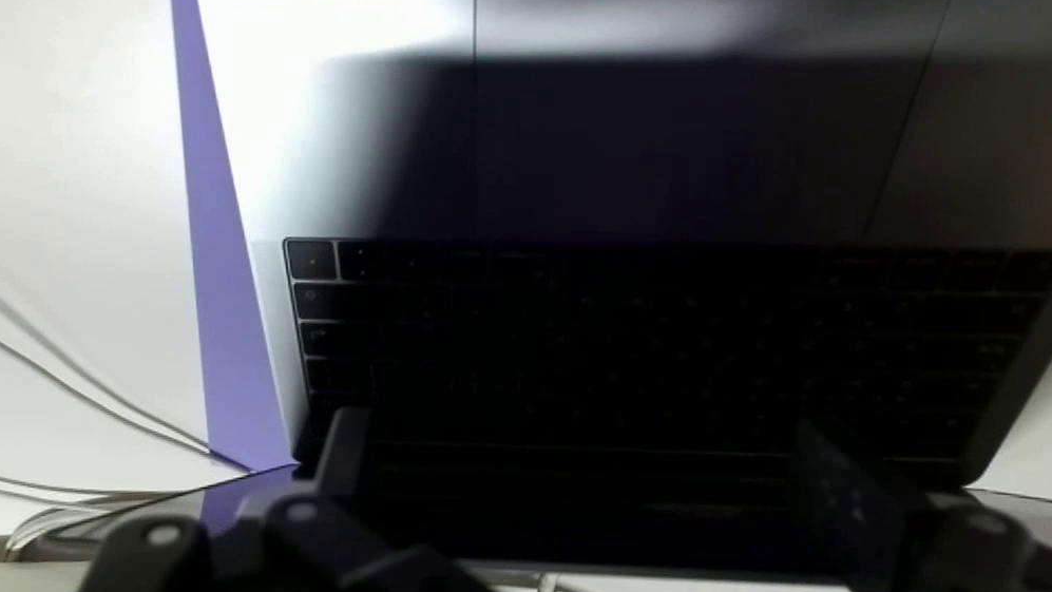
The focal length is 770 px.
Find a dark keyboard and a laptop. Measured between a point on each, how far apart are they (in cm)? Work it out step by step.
Dark keyboard: pixel (508, 323), depth ~ 30.7 cm
Laptop: pixel (663, 212), depth ~ 28.0 cm
Offset in the image plane ~ 6.6 cm
Depth offset = 30.7 - 28.0 = 2.7 cm
Straight-line distance = sqrt(offset in the image plane**2 + depth offset**2) = sqrt(6.6**2 + 2.7**2) = 7.1 cm
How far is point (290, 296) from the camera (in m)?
0.307
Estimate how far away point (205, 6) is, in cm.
24.6
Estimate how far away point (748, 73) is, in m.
0.249
